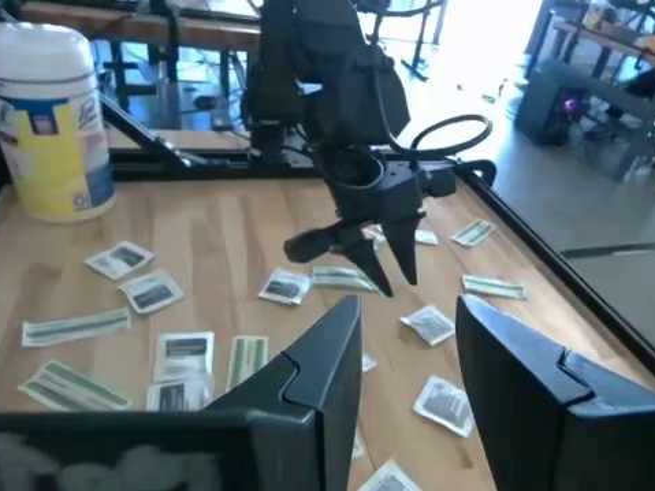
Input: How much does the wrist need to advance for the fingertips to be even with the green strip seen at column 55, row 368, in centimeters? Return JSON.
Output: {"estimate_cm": 23.4}
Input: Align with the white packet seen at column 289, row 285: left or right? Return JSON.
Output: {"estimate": "left"}
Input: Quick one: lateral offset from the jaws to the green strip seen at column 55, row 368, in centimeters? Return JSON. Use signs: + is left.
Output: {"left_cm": 29.9}
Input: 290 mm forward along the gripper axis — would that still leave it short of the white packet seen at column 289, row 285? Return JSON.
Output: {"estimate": true}
